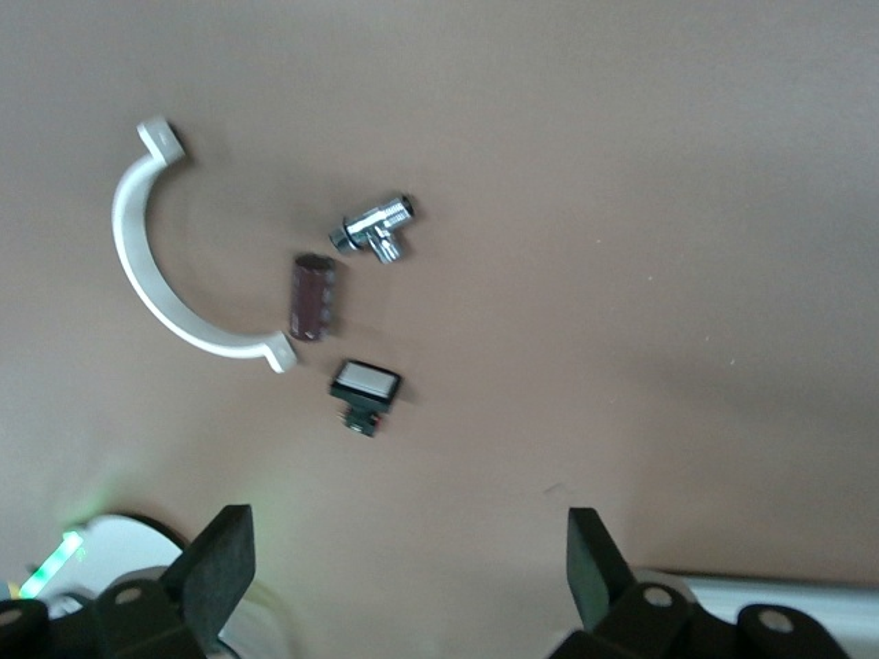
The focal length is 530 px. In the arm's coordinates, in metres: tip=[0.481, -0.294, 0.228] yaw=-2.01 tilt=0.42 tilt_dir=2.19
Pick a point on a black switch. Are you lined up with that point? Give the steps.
Black switch: pixel (366, 391)
Spot straight below the gripper: (499, 279)
Gap right in the picture ≈ -0.096 m
Gap up in the picture ≈ -0.087 m
Picture right, in the arm's axes = (cos(yaw), sin(yaw)) = (cos(-2.01), sin(-2.01)) = (-0.425, -0.905)
Picture up, in the arm's axes = (-sin(yaw), cos(yaw)) = (0.905, -0.425)
Move = gap right × picture right + gap up × picture up = -0.096 × (-0.425, -0.905) + (-0.087) × (0.905, -0.425) = (-0.038, 0.124) m
New position = tip + move = (0.481, -0.294) + (-0.038, 0.124) = (0.443, -0.170) m
Distance to move = √((-0.038)² + 0.124²) = 0.130 m
Lined up (within 0.02 m)? 0.130 ≥ 0.02, so no
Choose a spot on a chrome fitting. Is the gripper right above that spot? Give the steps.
Chrome fitting: pixel (374, 231)
Spot straight below the gripper: (499, 279)
Gap right in the picture ≈ -0.082 m
Gap up in the picture ≈ 0.036 m
Picture right, in the arm's axes = (cos(yaw), sin(yaw)) = (cos(-2.01), sin(-2.01)) = (-0.425, -0.905)
Picture up, in the arm's axes = (-sin(yaw), cos(yaw)) = (0.905, -0.425)
Move = gap right × picture right + gap up × picture up = -0.082 × (-0.425, -0.905) + 0.036 × (0.905, -0.425) = (0.067, 0.059) m
New position = tip + move = (0.481, -0.294) + (0.067, 0.059) = (0.548, -0.235) m
Distance to move = √(0.067² + 0.059²) = 0.089 m
Lined up (within 0.02 m)? 0.089 ≥ 0.02, so no
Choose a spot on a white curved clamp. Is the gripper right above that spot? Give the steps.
White curved clamp: pixel (147, 279)
Spot straight below the gripper: (499, 279)
Gap right in the picture ≈ -0.278 m
Gap up in the picture ≈ -0.011 m
Picture right, in the arm's axes = (cos(yaw), sin(yaw)) = (cos(-2.01), sin(-2.01)) = (-0.425, -0.905)
Picture up, in the arm's axes = (-sin(yaw), cos(yaw)) = (0.905, -0.425)
Move = gap right × picture right + gap up × picture up = -0.278 × (-0.425, -0.905) + (-0.011) × (0.905, -0.425) = (0.108, 0.256) m
New position = tip + move = (0.481, -0.294) + (0.108, 0.256) = (0.589, -0.038) m
Distance to move = √(0.108² + 0.256²) = 0.278 m
Lined up (within 0.02 m)? 0.278 ≥ 0.02, so no
